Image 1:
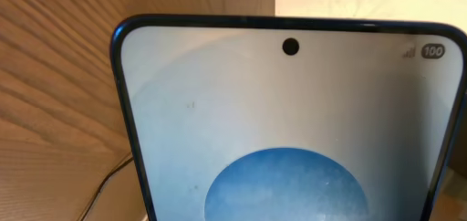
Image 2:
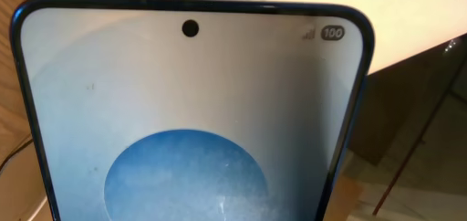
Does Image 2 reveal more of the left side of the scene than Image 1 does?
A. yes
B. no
B. no
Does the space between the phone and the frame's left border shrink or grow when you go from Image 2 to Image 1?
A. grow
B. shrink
A. grow
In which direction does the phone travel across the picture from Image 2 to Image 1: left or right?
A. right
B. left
A. right
